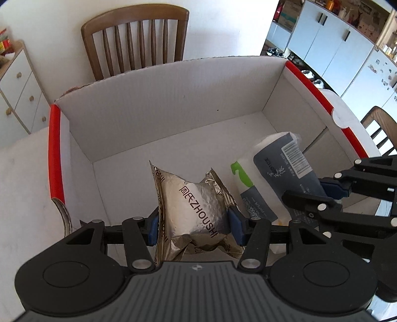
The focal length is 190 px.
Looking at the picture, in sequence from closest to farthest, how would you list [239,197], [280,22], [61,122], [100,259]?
1. [100,259]
2. [61,122]
3. [239,197]
4. [280,22]

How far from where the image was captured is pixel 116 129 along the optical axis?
18.7 cm

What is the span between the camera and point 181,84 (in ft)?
0.585

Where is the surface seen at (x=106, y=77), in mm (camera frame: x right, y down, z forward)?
(-429, -421, 741)

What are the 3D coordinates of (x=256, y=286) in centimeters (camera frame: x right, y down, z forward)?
(1.9, 3.8, 4.7)

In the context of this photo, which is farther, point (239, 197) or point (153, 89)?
point (239, 197)

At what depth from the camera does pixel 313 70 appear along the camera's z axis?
1727mm

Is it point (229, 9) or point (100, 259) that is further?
point (229, 9)

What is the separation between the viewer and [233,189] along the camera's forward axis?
22.0 cm

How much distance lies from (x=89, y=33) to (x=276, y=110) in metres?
0.737

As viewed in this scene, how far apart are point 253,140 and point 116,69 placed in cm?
79.2

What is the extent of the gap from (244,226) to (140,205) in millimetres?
132

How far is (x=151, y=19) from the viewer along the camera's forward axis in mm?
589

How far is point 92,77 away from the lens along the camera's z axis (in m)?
0.743

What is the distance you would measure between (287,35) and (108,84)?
262.4 centimetres

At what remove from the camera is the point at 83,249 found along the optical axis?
0.198 ft

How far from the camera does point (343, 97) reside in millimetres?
1457

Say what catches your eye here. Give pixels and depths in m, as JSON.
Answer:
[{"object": "open box", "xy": [173, 99], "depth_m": 0.191}, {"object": "wooden chair", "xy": [136, 13], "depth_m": 0.546}, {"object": "foil packet", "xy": [198, 205], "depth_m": 0.131}]
